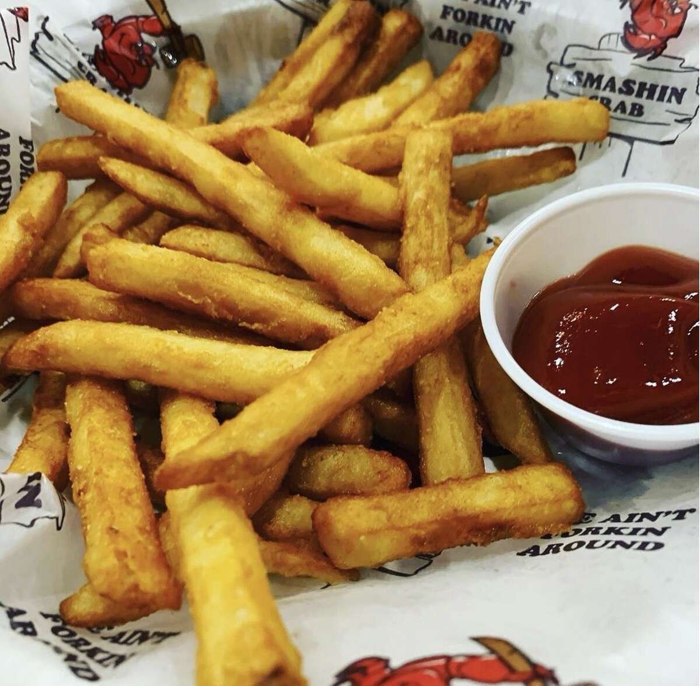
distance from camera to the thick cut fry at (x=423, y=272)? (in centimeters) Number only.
23.5

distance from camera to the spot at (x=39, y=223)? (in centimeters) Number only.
24.8

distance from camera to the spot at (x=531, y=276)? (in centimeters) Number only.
24.0

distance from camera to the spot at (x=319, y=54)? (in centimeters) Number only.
28.4

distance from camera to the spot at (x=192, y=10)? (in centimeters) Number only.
29.7

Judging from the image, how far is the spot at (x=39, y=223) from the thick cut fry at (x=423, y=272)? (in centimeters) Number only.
8.6

